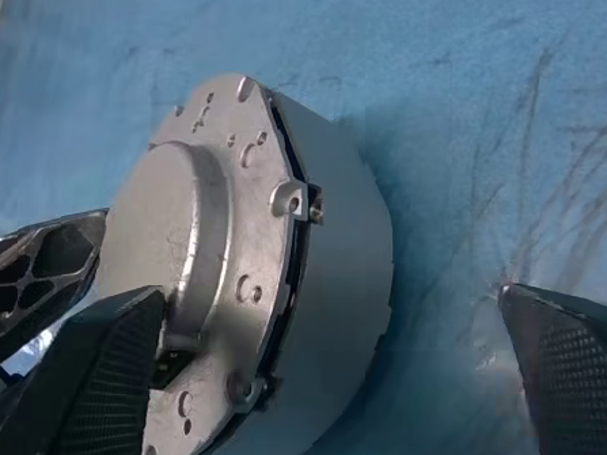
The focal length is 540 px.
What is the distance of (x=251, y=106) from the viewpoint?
11.7cm

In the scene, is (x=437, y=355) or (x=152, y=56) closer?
(x=437, y=355)

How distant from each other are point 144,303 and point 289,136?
0.148ft

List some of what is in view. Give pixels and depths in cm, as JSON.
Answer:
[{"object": "housing", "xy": [340, 308], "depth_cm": 10.9}, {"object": "lid", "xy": [200, 283], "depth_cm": 10.4}]

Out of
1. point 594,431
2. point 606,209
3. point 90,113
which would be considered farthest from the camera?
point 90,113

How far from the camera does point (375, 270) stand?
11.7 cm

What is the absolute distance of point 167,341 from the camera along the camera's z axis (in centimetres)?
10.7

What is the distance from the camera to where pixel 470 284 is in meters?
0.117

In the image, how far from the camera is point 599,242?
0.102m

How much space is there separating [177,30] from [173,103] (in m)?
0.044

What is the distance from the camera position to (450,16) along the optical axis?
5.52 inches

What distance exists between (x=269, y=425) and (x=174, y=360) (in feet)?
0.081

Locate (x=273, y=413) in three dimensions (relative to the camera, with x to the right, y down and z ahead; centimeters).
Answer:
(-0.6, 3.8, 10.8)

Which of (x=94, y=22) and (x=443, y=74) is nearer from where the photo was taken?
(x=443, y=74)

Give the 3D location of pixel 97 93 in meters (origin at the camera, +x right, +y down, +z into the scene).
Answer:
(-0.129, -0.084, 0.331)

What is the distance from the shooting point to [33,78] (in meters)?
0.474

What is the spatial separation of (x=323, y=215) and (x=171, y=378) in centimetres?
5.0

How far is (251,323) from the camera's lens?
9.7 centimetres
